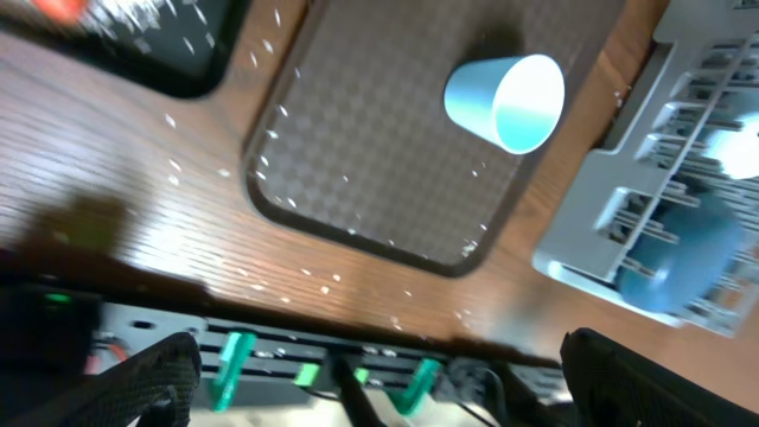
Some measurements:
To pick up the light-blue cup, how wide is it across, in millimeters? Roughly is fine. 99
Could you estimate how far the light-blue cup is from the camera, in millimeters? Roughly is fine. 304
